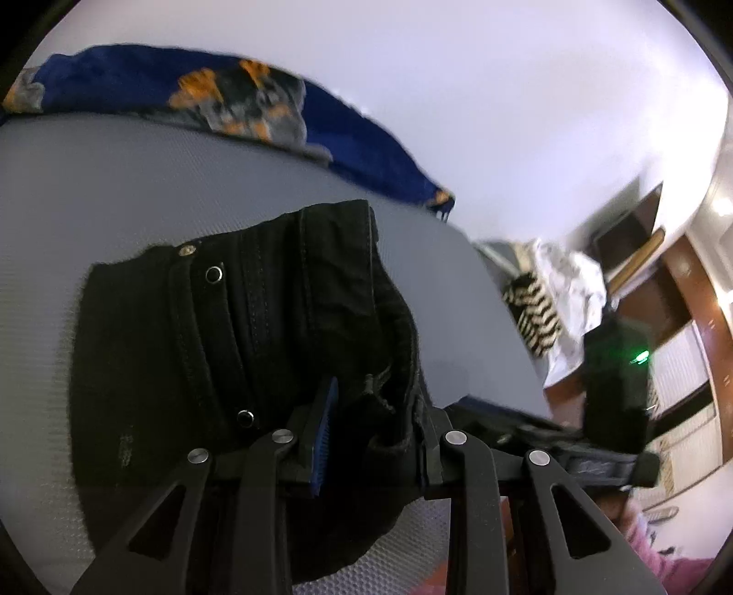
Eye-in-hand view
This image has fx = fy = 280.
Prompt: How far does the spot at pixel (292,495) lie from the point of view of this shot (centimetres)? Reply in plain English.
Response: In camera coordinates, the spot at pixel (292,495) has a depth of 6.2 cm.

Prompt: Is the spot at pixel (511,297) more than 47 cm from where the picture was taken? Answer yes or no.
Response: yes

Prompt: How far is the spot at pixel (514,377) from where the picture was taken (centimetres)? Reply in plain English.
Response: Measured from the camera, the spot at pixel (514,377) is 48.5 cm away.

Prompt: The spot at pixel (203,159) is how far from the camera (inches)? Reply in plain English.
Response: The spot at pixel (203,159) lies at roughly 10.8 in from the camera.

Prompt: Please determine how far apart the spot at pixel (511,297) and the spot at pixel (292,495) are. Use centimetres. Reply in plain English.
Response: The distance separating the spot at pixel (511,297) and the spot at pixel (292,495) is roughly 91.9 cm.

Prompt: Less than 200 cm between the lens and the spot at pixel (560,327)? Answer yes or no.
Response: yes

